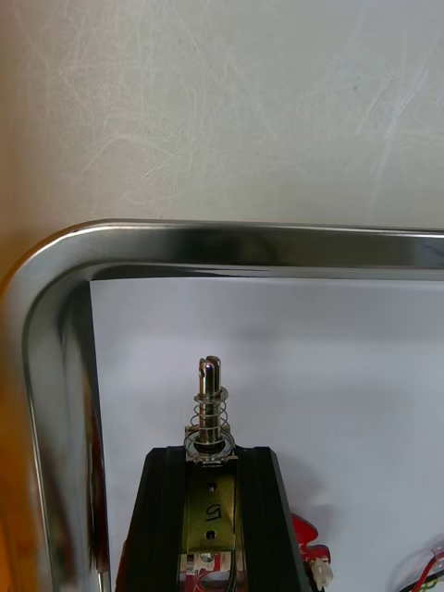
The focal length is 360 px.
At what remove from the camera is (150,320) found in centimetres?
13.2

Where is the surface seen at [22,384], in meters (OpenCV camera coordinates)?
(-0.056, 0.029, 0.107)

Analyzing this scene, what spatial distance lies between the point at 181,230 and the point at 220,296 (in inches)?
1.61

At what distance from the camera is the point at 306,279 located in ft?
0.44

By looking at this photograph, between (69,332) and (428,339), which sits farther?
(428,339)

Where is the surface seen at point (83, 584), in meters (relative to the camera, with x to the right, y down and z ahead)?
(-0.054, 0.125, 0.151)

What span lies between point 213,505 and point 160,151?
0.11 metres

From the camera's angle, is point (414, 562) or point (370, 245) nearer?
point (370, 245)

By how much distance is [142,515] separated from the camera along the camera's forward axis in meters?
0.08

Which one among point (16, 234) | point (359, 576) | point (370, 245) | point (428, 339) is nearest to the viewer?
point (370, 245)

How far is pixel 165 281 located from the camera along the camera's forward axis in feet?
0.42

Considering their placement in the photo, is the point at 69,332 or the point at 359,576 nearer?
the point at 69,332

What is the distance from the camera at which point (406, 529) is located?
6.85 inches

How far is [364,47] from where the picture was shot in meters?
0.12

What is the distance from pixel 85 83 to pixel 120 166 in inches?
1.04

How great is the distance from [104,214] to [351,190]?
0.09 meters

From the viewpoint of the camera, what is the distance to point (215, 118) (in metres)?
0.12

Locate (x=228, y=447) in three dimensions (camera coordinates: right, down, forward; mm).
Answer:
(4, 43, 98)

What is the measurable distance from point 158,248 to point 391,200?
0.09m

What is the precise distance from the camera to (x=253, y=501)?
0.08 m

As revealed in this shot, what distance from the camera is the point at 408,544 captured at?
0.18 m

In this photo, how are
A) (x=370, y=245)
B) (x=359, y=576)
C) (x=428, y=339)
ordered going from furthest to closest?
(x=359, y=576), (x=428, y=339), (x=370, y=245)

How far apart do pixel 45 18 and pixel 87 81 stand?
0.064 feet
